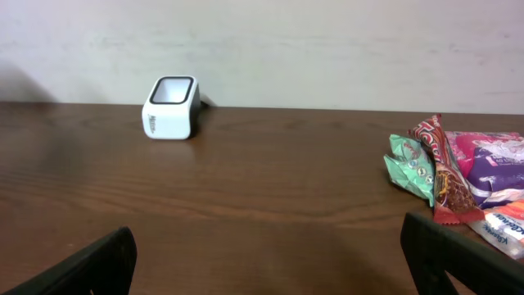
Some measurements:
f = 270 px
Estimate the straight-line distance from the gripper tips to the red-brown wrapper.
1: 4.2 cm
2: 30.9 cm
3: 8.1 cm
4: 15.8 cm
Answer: 2
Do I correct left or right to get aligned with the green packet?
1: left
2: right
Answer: 2
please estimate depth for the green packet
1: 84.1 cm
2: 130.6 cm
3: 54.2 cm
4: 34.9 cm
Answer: 4
